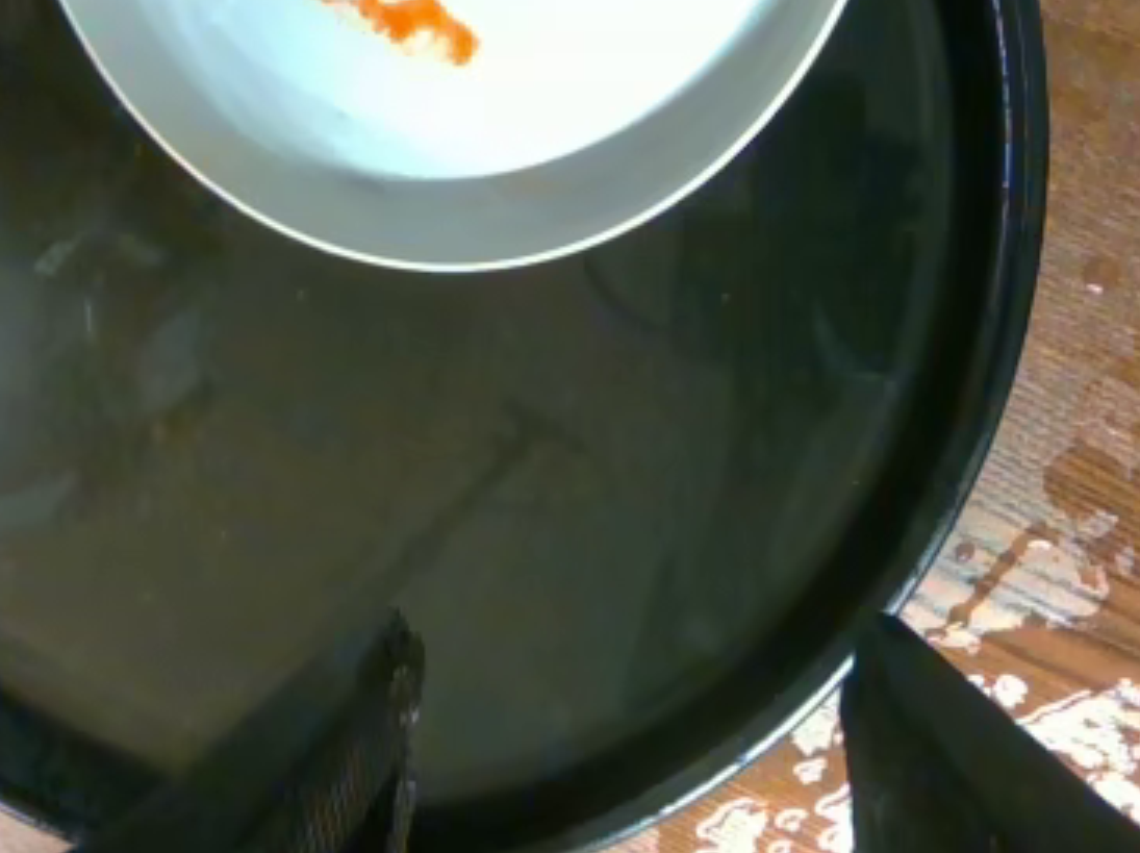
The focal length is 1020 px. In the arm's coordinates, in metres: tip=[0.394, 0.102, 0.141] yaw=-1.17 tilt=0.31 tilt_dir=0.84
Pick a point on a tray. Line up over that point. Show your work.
Tray: pixel (416, 548)
Going straight down, the gripper lands at: (712, 351)
Error right in the image ≈ -0.074 m
Error up in the image ≈ -0.054 m
Image right, in the arm's axes = (cos(yaw), sin(yaw)) = (cos(-1.17), sin(-1.17)) = (0.390, -0.921)
Image up, in the arm's axes = (-sin(yaw), cos(yaw)) = (0.921, 0.390)
Move = error right × image right + error up × image up = -0.074 × (0.390, -0.921) + (-0.054) × (0.921, 0.390) = (-0.079, 0.047) m
Target = tip + move = (0.394, 0.102) + (-0.079, 0.047) = (0.315, 0.149) m
Length of the move = √((-0.079)² + 0.047²) = 0.092 m
Lined up before moving (within 0.02 m)? 0.092 ≥ 0.02, so no
